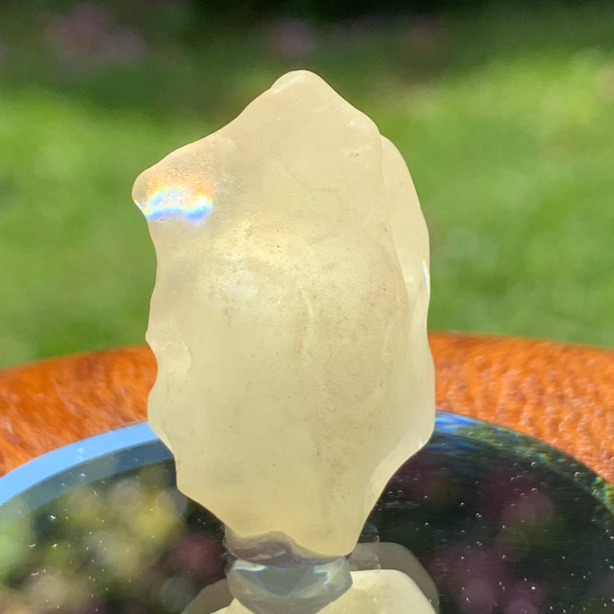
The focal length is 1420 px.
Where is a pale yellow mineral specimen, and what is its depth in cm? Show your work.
Position in the image: (288, 317)
Edge pixels: (284, 78), (303, 553)
Span in pixels = √((303 - 284)² + (553 - 78)²) = 475 px
Physical span ≈ 3.1 cm
Distance from the camera = focal length · physical span / span in pixels = 1420 · 3.1 / 475 = 9.3 cm
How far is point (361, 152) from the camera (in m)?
0.09
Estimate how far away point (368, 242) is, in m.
0.09
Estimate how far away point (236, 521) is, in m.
0.10
